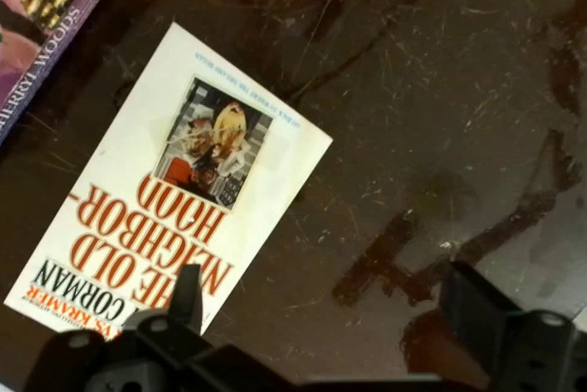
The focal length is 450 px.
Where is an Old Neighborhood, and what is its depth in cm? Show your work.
Pixel: (164, 183)
Endpoints: (87, 163), (250, 262)
Span in pixels = sqrt((250 - 87)^2 + (262 - 163)^2) = 191 px
Real span: about 11.2 cm
Depth = focal length * real span / span in pixels = 450 * 11.2 / 191 = 26.4 cm
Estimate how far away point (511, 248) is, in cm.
30.5
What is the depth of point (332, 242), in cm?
28.9
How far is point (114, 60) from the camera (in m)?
0.246
